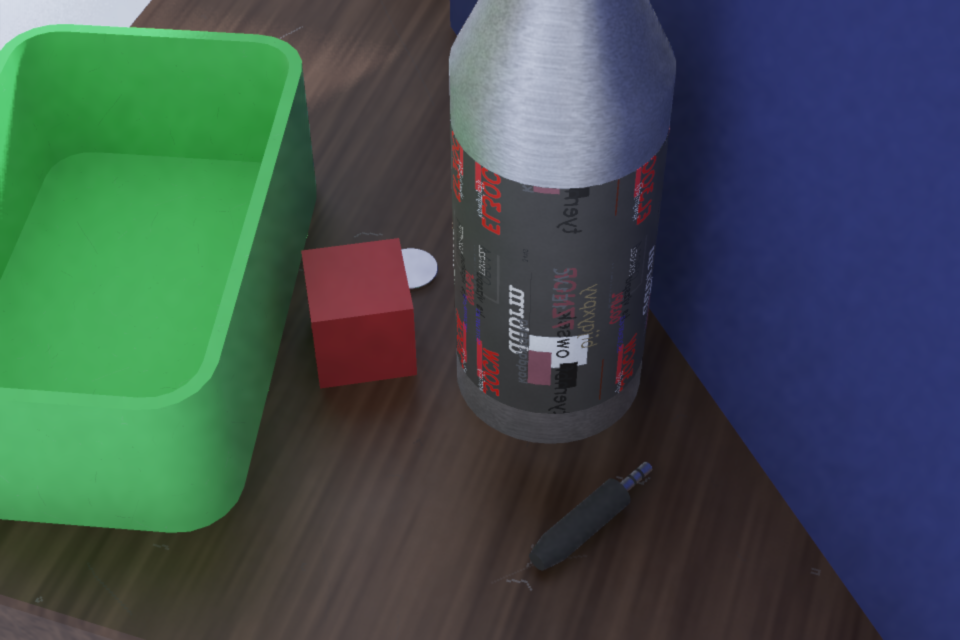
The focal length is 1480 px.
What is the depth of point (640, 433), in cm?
46.8
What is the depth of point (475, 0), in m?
0.573
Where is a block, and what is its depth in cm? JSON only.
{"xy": [360, 312], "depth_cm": 46.0}
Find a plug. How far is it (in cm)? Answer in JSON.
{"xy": [585, 520], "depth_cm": 43.4}
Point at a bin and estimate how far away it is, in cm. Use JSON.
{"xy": [143, 267], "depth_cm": 51.4}
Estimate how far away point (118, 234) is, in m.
0.525
